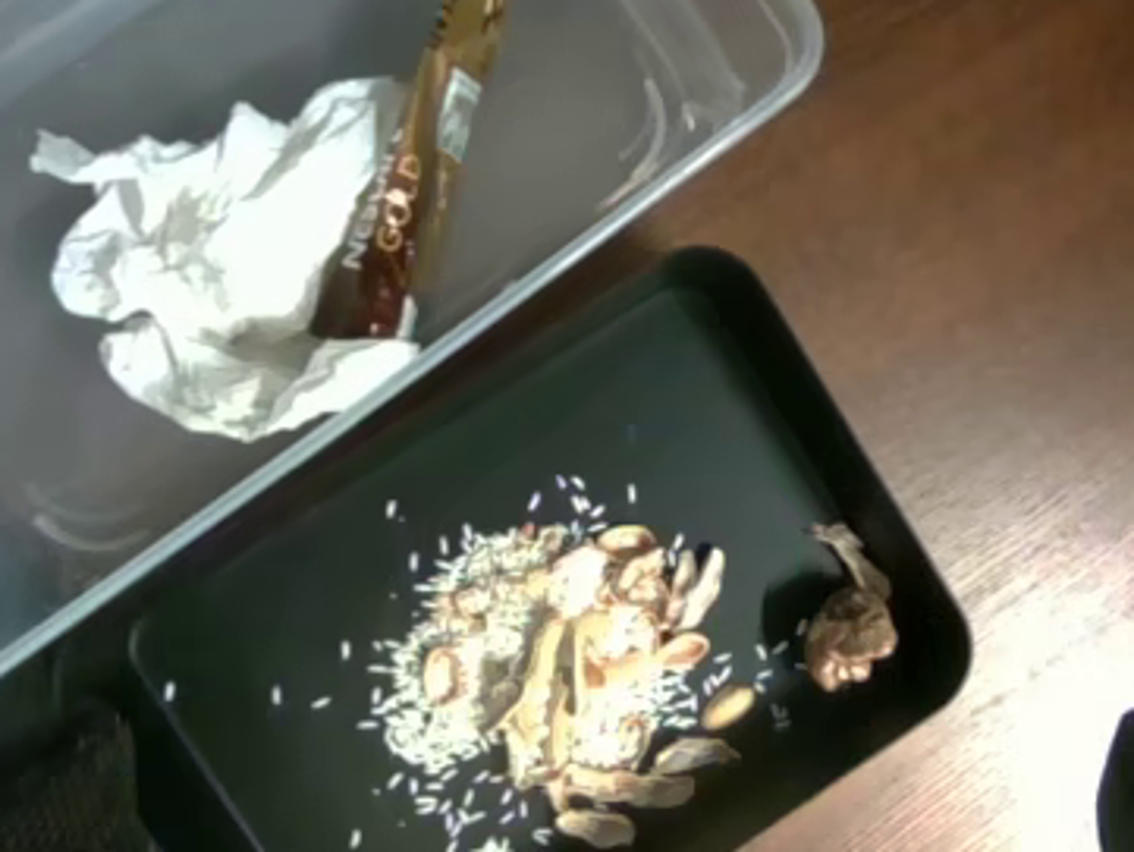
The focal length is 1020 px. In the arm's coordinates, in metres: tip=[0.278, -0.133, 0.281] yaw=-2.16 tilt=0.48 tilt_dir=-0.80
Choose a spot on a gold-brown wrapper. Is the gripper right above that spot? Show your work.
Gold-brown wrapper: pixel (378, 271)
Where the gripper would land: (529, 511)
Gap right in the picture ≈ -0.051 m
Gap up in the picture ≈ 0.081 m
Picture right, in the arm's axes = (cos(yaw), sin(yaw)) = (cos(-2.16), sin(-2.16)) = (-0.556, -0.831)
Picture up, in the arm's axes = (-sin(yaw), cos(yaw)) = (0.831, -0.556)
Move = gap right × picture right + gap up × picture up = -0.051 × (-0.556, -0.831) + 0.081 × (0.831, -0.556) = (0.096, -0.003) m
New position = tip + move = (0.278, -0.133) + (0.096, -0.003) = (0.374, -0.136) m
Length of the move = √(0.096² + (-0.003)²) = 0.096 m
Lined up (within 0.02 m)? 0.096 ≥ 0.02, so no
